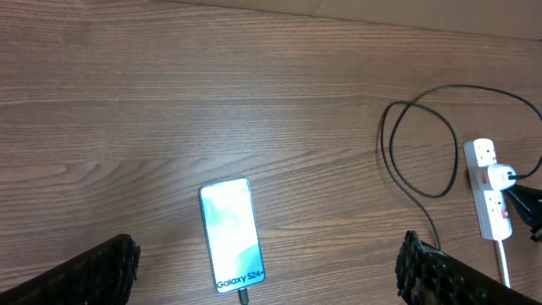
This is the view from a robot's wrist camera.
Compute the lateral displacement of the phone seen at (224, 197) from the center of the fingertips.
A. right 71 millimeters B. left 71 millimeters
B. left 71 millimeters
if the hand moves 600 millimeters straight ahead, does it still fall short of the phone
A. Yes B. No
B. No
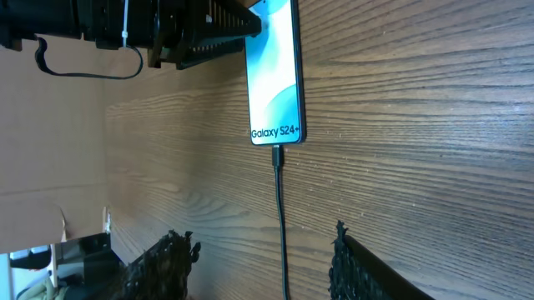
Compute the lateral displacement of the phone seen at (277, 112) from the center of the fingertips.
right 12 millimeters
if the hand moves 90 millimeters straight ahead, does it still fall short of the phone
A. No B. Yes
B. Yes
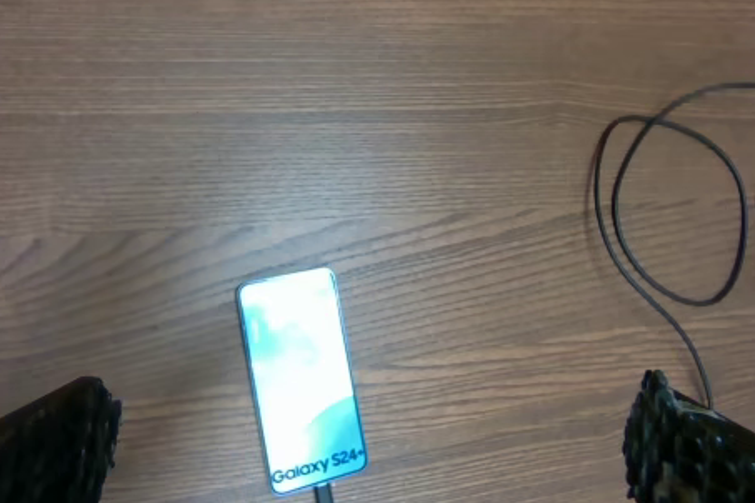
Compute the lateral displacement of the phone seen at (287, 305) from the center of the fingertips.
A. right 71 millimeters B. left 71 millimeters
B. left 71 millimeters
if the hand moves 200 millimeters straight ahead, does it still fall short of the phone
A. No B. Yes
B. Yes
